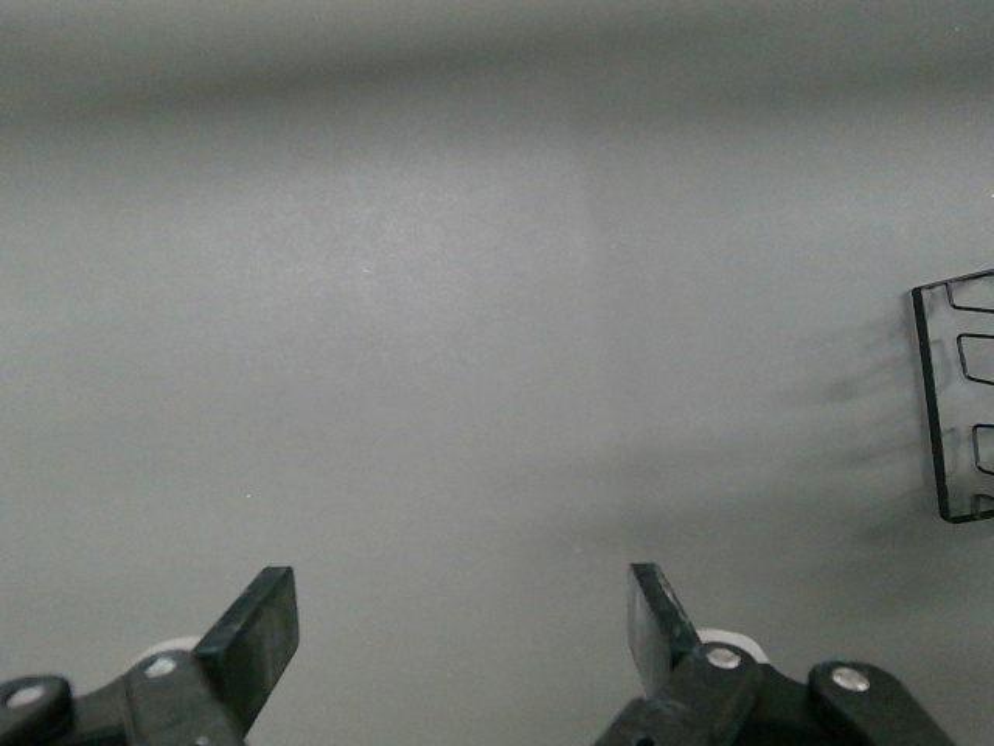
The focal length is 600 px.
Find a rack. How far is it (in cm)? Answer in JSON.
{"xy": [949, 404], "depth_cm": 56.2}
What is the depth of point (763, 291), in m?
0.558
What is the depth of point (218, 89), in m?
0.556
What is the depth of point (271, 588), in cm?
13.9
